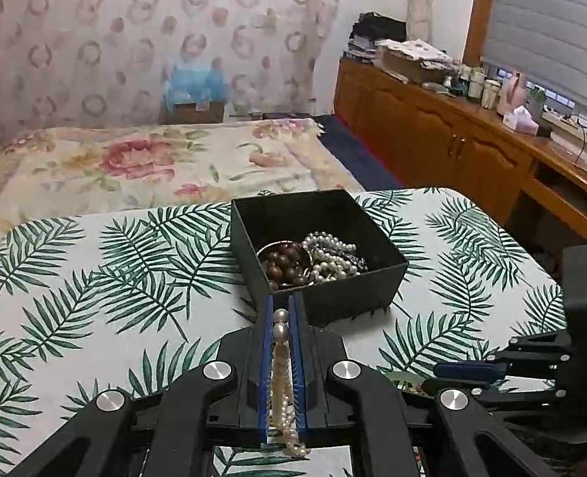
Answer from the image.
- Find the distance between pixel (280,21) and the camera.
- 183 centimetres.
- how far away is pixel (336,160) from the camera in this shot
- 127 centimetres.
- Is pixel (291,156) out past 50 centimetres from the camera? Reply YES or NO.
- YES.
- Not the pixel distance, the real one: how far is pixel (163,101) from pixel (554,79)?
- 224 centimetres.
